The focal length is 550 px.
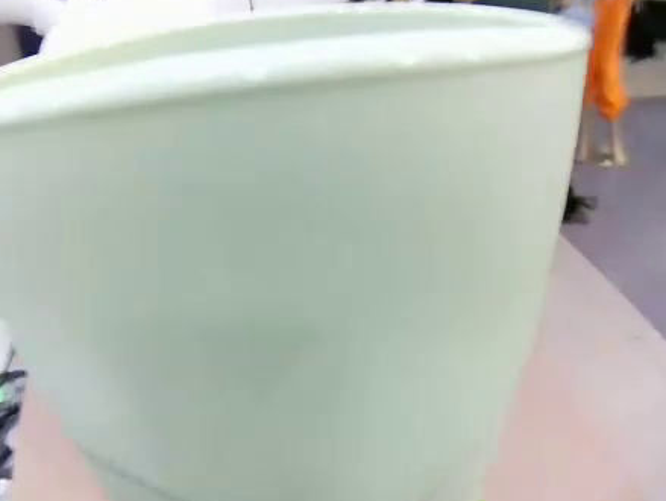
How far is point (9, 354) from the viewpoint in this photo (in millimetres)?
833

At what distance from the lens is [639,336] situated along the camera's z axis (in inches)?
65.10

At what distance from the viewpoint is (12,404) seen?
74.2 cm

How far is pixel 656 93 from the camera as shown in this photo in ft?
11.30

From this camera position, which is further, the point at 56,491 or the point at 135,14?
the point at 56,491

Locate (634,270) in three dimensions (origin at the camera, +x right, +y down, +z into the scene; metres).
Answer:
(1.177, 0.052, 1.929)

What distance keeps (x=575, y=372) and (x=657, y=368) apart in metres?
0.29

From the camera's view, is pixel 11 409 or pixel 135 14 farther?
pixel 11 409

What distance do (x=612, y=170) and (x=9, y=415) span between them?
2.75 meters

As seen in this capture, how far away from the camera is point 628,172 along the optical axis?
2.56m

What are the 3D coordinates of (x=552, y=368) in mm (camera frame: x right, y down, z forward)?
(234, 119, 542)

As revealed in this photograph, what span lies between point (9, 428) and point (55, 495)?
0.33 metres

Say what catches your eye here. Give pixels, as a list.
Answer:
- mint cup (273,308)

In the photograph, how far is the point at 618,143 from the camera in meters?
2.61

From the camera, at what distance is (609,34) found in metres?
2.20

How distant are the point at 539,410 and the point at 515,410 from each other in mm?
25

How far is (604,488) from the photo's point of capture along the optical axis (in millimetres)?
421
